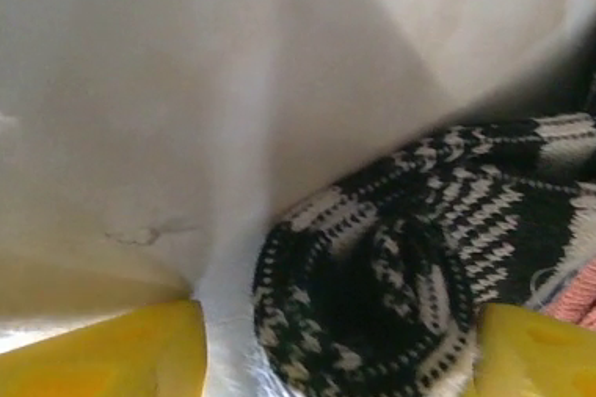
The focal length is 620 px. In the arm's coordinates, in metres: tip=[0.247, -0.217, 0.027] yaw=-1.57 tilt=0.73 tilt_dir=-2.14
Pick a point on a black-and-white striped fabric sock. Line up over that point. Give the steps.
Black-and-white striped fabric sock: at (399, 286)
Where the gripper would land: (340, 332)
Gap right in the image: about 0.009 m
Gap up in the image: about 0.010 m
Image right, in the arm's axes = (cos(yaw), sin(yaw)) = (cos(-1.57), sin(-1.57)) = (0.001, -1.000)
Image up, in the arm's axes = (-sin(yaw), cos(yaw)) = (1.000, 0.001)
Move = gap right * image right + gap up * image up = 0.009 * (0.001, -1.000) + 0.010 * (1.000, 0.001) = (0.010, -0.009) m
New position = tip + move = (0.247, -0.217) + (0.010, -0.009) = (0.257, -0.226) m
Distance to move = sqrt(0.010^2 + (-0.009)^2) = 0.013 m
Lined up before the move (within 0.02 m)? 0.013 < 0.02, so yes
